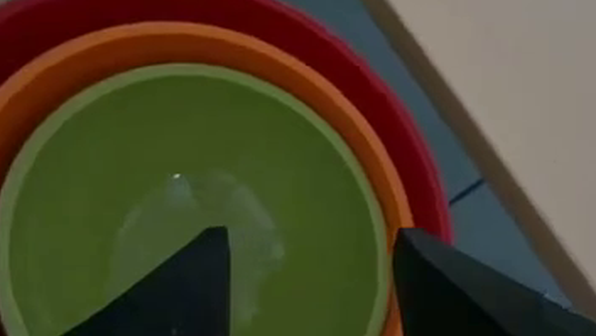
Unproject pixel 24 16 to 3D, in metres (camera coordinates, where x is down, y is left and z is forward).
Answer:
(-0.073, 0.131, 0.251)

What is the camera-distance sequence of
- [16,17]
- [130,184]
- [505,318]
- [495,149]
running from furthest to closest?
1. [495,149]
2. [130,184]
3. [16,17]
4. [505,318]

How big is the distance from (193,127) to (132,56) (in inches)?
1.99

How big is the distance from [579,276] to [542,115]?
0.128 meters

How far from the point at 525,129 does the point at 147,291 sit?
412 mm

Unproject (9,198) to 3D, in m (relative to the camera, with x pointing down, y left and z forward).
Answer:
(0.014, 0.130, 0.237)

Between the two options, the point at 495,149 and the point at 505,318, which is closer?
the point at 505,318

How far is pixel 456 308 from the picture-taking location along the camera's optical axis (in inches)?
3.20

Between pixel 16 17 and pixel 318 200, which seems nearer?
pixel 16 17

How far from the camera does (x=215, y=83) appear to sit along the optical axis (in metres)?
0.296

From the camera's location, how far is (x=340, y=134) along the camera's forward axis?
0.992 feet

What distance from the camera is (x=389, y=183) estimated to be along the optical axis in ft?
0.944

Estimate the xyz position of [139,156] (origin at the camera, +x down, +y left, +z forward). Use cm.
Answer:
(-0.6, 8.7, 29.4)

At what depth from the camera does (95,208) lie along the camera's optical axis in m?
0.281

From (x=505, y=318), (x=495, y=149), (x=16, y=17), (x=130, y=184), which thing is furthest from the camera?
(x=495, y=149)

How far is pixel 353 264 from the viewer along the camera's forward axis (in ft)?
0.916

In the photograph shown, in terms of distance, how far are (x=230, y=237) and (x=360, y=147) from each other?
0.086 meters

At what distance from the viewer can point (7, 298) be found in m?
0.223

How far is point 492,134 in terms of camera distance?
0.421 meters

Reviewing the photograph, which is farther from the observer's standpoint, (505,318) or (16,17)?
(16,17)

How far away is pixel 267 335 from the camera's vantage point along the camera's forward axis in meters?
0.266

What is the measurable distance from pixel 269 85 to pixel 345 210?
3.17 inches

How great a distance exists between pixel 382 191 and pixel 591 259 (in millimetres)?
203
